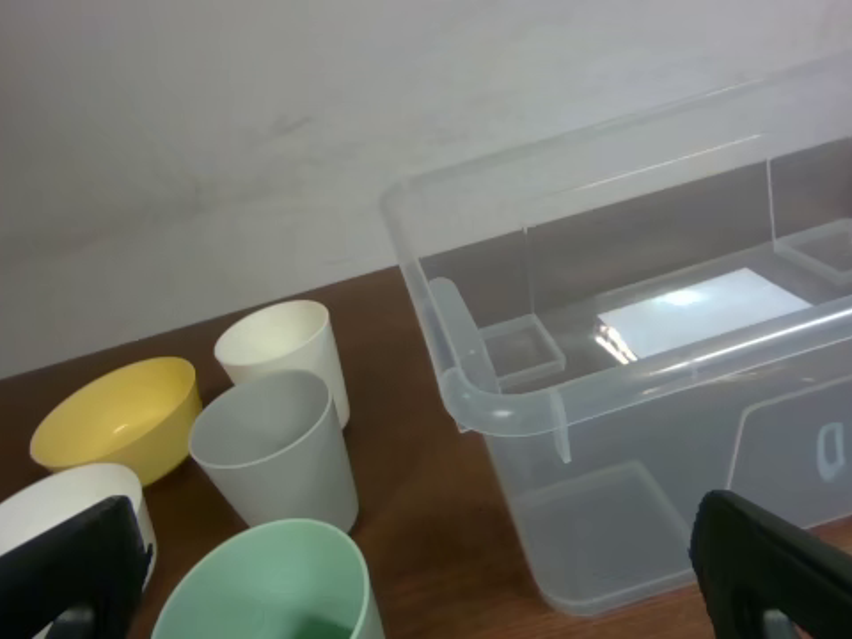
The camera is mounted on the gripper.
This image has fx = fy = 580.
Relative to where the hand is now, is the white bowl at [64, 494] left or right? My answer: left.
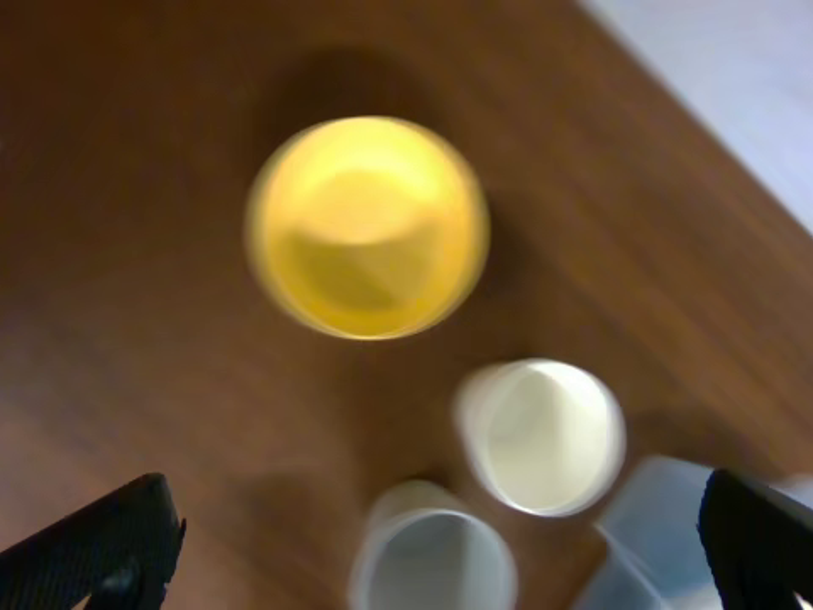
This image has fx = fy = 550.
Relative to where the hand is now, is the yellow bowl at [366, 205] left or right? My answer: left.
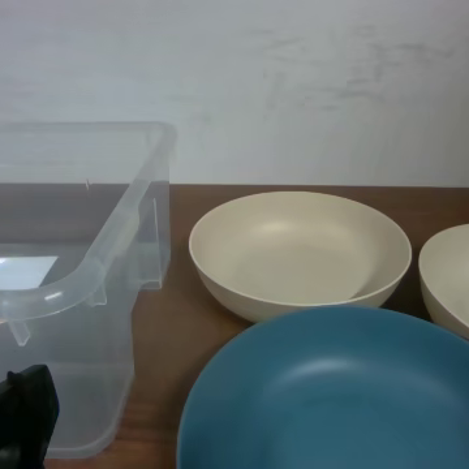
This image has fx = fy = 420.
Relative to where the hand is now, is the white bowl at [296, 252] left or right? My answer: right.
